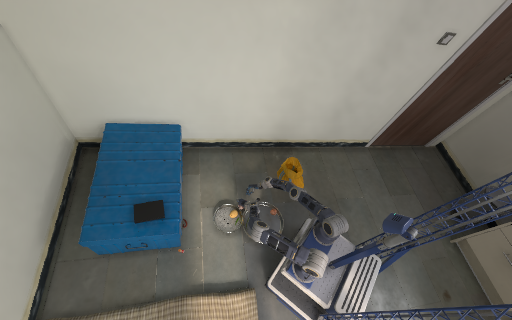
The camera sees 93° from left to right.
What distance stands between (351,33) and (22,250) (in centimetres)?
225.5

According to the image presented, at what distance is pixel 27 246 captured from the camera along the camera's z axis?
53.04 inches

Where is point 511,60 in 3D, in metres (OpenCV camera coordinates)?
(2.023, -0.788, 1.924)

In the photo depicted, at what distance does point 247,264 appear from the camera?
1781 millimetres

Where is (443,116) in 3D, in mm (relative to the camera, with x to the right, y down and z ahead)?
(1892, -439, 2451)

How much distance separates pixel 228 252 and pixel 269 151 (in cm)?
102.7

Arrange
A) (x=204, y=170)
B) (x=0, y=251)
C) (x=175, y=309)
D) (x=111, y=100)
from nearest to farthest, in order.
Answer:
(x=0, y=251) < (x=175, y=309) < (x=111, y=100) < (x=204, y=170)

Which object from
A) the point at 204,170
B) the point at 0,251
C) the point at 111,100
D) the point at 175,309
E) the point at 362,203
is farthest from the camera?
the point at 362,203

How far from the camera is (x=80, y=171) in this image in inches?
74.86

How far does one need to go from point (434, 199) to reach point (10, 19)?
3466 mm

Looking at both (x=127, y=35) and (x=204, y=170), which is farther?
(x=204, y=170)

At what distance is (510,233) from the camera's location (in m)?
1.820

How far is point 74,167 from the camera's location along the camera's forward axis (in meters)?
1.865

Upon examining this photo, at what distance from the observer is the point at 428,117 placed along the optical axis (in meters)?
2.426

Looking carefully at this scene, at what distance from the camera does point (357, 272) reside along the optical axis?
1475mm

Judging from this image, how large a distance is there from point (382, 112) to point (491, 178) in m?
1.345

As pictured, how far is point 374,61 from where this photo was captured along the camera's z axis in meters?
1.724

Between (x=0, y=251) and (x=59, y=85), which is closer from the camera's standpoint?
(x=0, y=251)

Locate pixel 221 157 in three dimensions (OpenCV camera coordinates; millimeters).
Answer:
(-318, -23, 2240)

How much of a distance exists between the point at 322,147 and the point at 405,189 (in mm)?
937

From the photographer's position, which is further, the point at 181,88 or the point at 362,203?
the point at 362,203

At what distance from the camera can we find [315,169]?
7.834ft

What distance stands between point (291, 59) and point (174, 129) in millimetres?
1009
